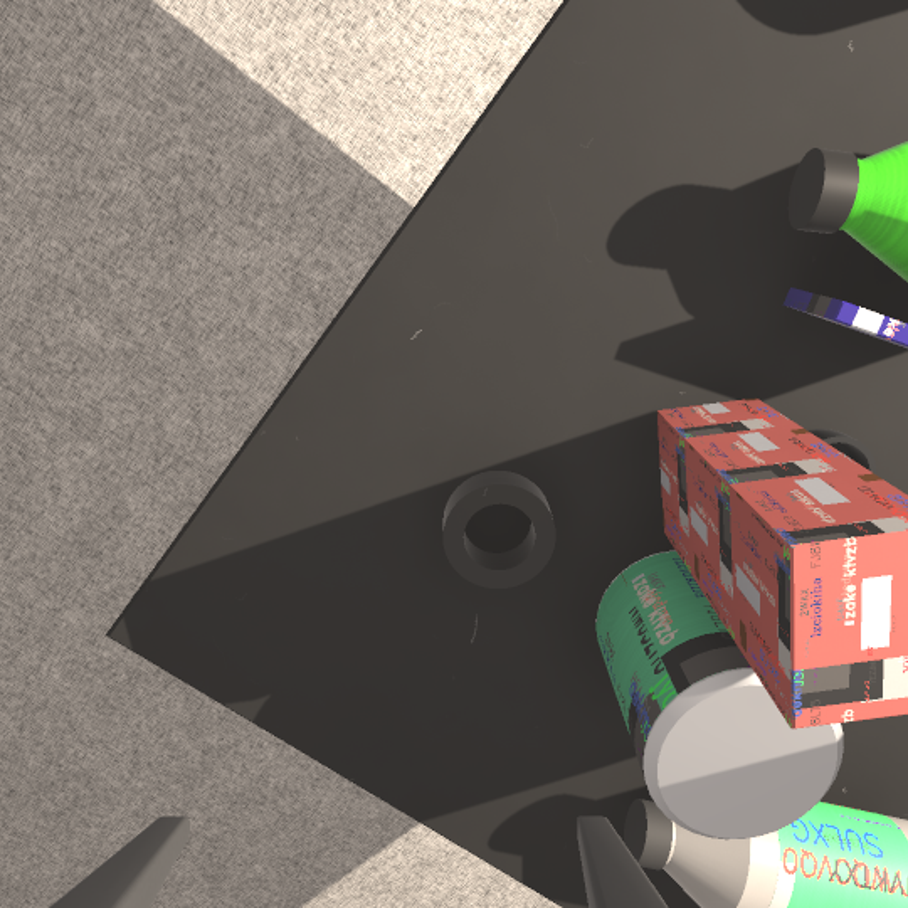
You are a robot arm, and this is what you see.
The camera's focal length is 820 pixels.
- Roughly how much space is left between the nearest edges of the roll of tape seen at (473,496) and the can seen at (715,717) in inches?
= 1.5
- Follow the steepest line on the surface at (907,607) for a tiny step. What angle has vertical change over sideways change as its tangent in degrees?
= 0
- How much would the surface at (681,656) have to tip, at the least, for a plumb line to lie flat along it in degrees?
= 0
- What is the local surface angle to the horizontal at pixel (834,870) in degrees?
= 40
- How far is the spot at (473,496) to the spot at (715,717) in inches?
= 5.2
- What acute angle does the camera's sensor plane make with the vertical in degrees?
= 73
